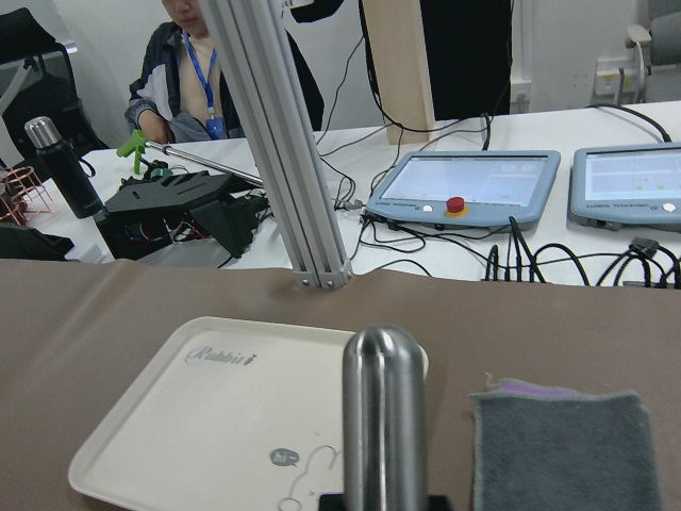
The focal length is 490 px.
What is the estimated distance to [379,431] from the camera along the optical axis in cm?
9.9

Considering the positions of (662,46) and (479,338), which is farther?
(662,46)

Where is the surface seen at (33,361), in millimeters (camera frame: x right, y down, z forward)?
(-392, 137, 625)

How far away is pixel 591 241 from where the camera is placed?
719 millimetres

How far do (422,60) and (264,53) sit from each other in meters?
0.698

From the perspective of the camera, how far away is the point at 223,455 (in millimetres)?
446

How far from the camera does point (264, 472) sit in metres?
0.423

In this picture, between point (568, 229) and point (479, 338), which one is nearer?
point (479, 338)

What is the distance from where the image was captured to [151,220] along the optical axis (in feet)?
3.113

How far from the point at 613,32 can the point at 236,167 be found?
177.9 centimetres

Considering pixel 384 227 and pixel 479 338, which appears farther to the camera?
pixel 384 227

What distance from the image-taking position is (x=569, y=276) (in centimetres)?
65.1

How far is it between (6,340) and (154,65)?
1164 mm

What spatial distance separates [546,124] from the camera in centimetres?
104.7

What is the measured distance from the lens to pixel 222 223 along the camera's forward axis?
0.852 m

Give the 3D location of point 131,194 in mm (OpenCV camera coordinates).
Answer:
(-400, -113, 935)

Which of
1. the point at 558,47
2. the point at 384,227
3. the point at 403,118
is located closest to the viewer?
the point at 384,227

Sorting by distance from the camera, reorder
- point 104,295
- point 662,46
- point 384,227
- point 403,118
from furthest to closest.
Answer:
point 662,46
point 403,118
point 384,227
point 104,295

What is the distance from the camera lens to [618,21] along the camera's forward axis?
2.032 m

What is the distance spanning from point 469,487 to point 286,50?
40.0cm

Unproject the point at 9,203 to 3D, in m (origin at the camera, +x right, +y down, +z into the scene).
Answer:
(-0.830, -0.125, 1.223)

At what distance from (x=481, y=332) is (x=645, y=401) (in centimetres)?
14.8

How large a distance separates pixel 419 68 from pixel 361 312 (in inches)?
26.99
